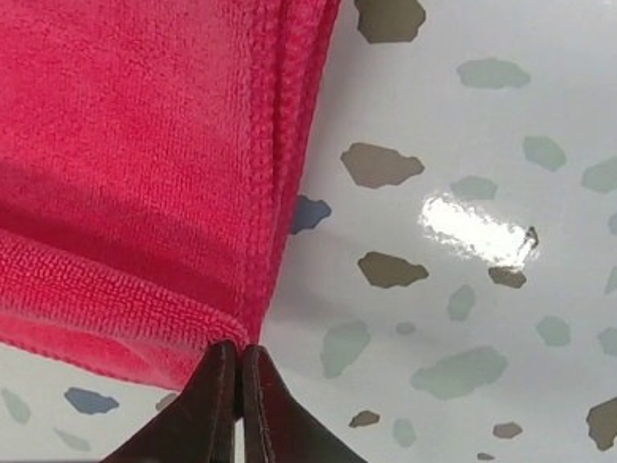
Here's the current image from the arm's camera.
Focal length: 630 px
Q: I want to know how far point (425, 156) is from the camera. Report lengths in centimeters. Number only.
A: 16.8
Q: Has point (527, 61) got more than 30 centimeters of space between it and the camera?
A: No
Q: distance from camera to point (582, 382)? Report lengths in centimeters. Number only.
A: 18.8
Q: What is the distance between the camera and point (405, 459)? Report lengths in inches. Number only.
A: 8.1
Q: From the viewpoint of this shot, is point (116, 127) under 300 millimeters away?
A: Yes
